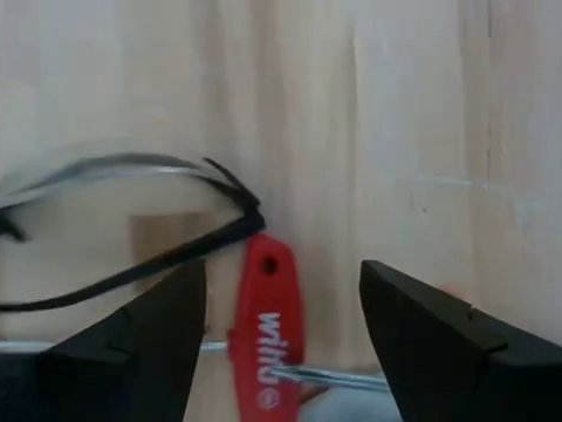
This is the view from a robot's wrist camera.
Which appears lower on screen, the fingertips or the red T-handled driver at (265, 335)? the red T-handled driver at (265, 335)
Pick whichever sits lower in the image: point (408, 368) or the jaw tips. point (408, 368)
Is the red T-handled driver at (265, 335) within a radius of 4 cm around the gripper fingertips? yes
